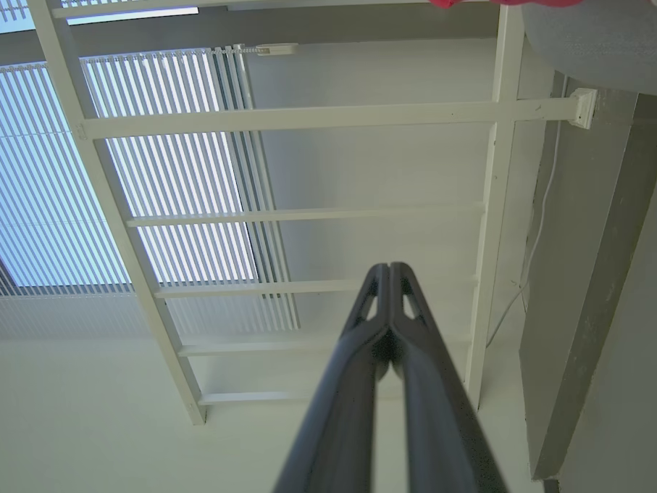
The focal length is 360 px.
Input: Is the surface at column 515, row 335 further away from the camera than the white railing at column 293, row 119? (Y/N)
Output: Y
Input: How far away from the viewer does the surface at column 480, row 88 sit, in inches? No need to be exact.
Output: It's 28 inches away.
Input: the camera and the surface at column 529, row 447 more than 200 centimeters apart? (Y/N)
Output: N
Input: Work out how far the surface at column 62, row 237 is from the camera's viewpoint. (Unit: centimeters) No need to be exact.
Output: 116 centimeters from the camera.
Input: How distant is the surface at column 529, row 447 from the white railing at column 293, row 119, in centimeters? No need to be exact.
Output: Roughly 109 centimeters in a straight line.
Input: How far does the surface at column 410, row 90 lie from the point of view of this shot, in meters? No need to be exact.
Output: That's 0.75 meters.
